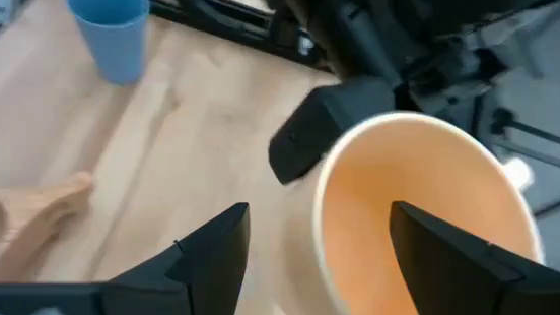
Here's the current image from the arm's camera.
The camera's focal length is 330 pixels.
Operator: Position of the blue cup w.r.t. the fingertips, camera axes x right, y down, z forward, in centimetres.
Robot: -22.1, -19.9, 27.3
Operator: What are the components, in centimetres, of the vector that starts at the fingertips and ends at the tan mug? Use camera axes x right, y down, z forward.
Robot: 3.9, -1.9, 2.9
